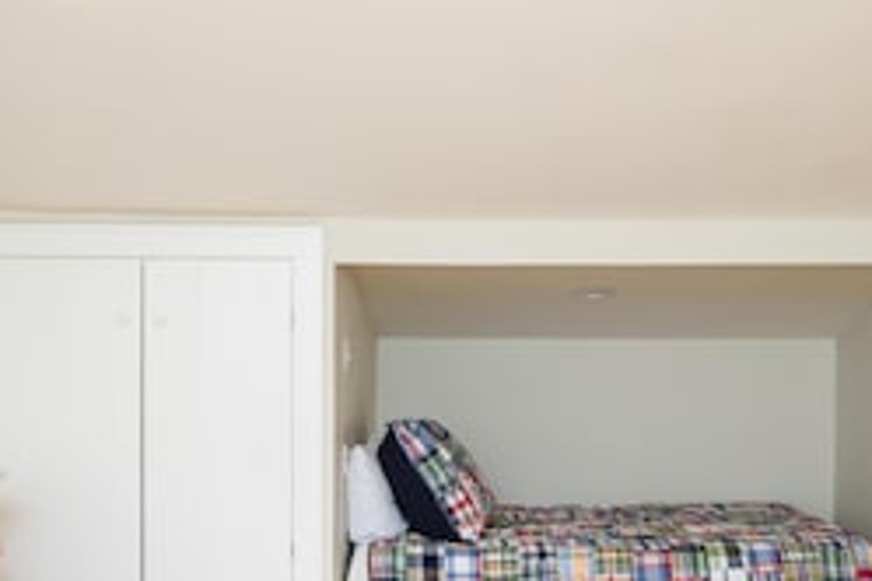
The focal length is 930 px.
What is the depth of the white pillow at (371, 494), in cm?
336.5
